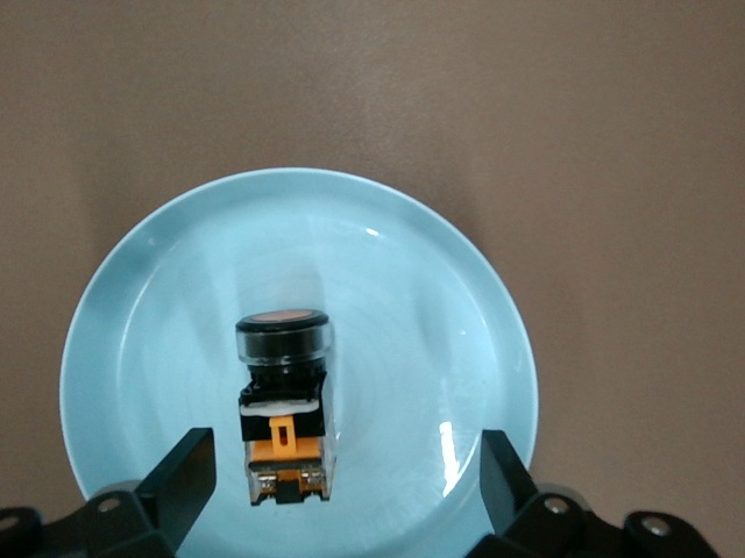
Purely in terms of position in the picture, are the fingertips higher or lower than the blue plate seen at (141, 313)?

lower

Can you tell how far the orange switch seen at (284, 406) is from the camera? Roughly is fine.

~157 millimeters

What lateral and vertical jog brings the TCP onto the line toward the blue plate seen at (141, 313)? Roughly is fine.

86 millimeters to the left, 48 millimeters up

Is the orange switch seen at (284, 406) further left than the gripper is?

yes

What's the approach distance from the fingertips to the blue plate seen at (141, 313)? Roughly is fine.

~23 millimeters

